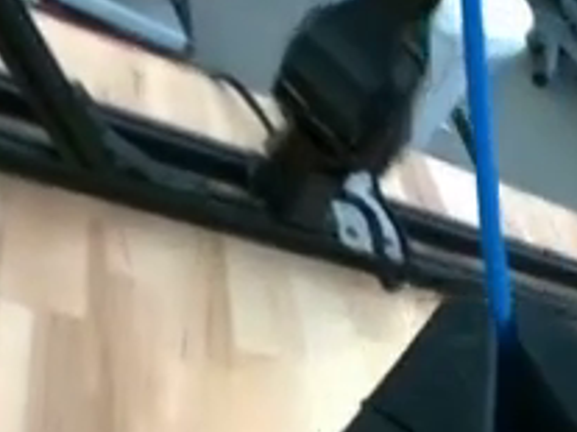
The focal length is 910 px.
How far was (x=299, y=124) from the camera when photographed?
57.2 centimetres

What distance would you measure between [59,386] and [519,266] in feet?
1.32

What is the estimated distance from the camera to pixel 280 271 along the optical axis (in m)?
0.59

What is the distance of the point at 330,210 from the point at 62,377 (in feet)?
0.73

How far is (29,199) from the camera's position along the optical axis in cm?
53.4

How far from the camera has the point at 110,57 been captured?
67.6 centimetres

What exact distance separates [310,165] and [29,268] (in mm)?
182

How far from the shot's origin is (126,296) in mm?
514

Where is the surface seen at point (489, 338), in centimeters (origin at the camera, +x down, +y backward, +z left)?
(1.2, -9.1, -2.1)

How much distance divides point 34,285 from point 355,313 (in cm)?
20.7

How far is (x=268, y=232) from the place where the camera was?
0.60 metres

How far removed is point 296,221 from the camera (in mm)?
607

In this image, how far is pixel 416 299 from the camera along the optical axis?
2.103 ft

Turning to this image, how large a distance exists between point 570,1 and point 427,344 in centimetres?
362.9

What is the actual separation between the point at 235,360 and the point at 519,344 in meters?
0.44

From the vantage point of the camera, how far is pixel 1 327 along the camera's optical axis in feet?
1.51

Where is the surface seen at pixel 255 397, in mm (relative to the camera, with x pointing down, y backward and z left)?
(99, -505, 16)

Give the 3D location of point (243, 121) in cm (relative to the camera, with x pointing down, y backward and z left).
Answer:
(-7.3, -69.9, 3.1)
